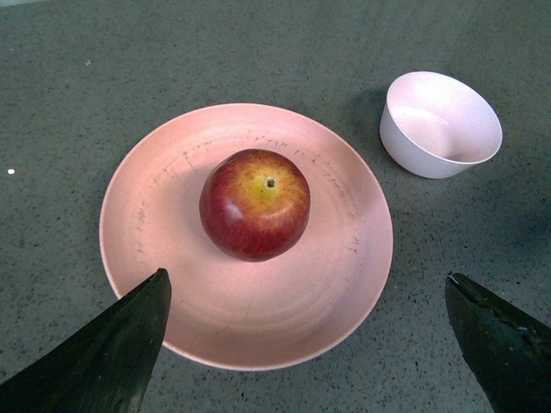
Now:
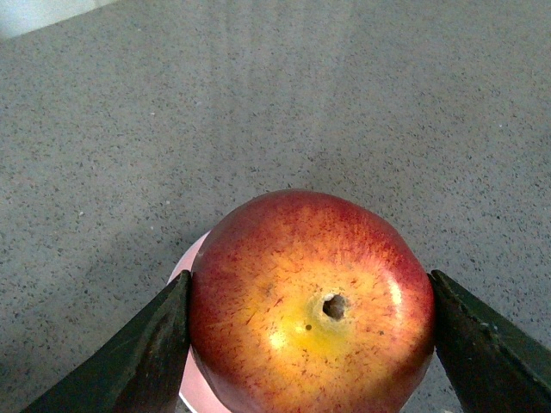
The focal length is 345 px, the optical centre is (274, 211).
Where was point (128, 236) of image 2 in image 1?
[344, 81]
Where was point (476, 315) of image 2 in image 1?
on the gripper
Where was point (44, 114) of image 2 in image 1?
[291, 11]
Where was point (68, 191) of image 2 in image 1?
[309, 52]
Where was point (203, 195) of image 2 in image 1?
[387, 74]
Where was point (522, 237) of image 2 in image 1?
out of view
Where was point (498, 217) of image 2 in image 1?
out of view
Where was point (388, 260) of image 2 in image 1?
moved
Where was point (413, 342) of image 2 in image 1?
moved
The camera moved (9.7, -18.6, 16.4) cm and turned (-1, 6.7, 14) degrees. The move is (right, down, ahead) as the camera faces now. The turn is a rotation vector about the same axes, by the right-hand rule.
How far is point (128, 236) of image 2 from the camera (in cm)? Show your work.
Match in image 1: (344, 81)
Lens distortion: small
With the camera's turn undone = (344, 81) rotated by (1, -6.7, -14) degrees = (270, 67)
Disparity in y = 67 - 236 = -169 px
Pixels from centre = 67 - 211 = -144 px
Depth = (focal length · move down - pixels from centre · move ahead) / disparity = (345 · (-18.6) - (-144) · 16.4) / (-169) = (-6417 - (-2361.6)) / (-169) = -4055.4 / (-169) = 24.0 cm
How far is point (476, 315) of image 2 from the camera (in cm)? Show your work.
Match in image 1: it moves with the camera, so can't triangulate
Estimated depth ≈ 7.8 cm
